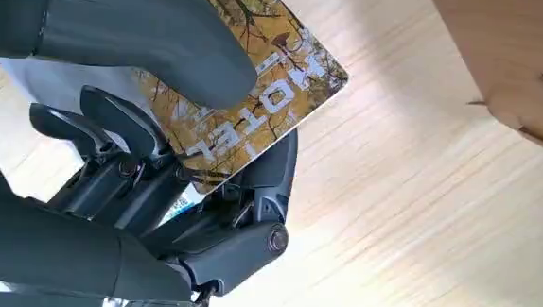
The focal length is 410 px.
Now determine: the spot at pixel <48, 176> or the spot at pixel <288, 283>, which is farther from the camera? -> The spot at pixel <288, 283>
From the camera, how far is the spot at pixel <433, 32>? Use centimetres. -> 21 cm
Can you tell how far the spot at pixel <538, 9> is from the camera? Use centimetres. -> 14 cm
